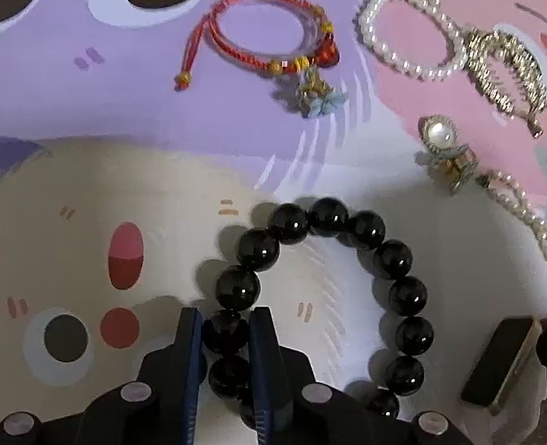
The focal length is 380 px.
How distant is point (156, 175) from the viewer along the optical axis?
0.145 metres

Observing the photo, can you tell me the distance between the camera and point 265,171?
0.502ft

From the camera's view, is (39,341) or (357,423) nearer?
(357,423)

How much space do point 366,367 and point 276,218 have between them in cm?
6.7

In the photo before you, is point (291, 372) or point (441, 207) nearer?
point (291, 372)

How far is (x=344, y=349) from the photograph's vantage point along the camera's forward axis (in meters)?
0.137

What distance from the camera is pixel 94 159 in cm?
14.3

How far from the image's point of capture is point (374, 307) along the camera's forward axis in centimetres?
14.3

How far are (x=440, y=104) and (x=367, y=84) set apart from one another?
0.042 m

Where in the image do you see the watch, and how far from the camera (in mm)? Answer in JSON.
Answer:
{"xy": [507, 372], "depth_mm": 119}

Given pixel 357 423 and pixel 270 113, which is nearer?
pixel 357 423

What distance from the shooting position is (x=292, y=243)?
5.49 inches

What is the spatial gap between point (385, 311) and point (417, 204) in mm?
50

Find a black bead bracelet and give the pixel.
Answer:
(396,263)

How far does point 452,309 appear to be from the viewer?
0.487 ft

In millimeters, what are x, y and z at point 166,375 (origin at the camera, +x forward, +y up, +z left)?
(85, -38, 25)

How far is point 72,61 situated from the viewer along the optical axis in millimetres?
156

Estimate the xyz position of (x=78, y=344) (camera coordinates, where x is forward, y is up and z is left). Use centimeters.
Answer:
(12.1, -4.5, 7.0)

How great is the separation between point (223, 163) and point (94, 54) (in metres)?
0.089
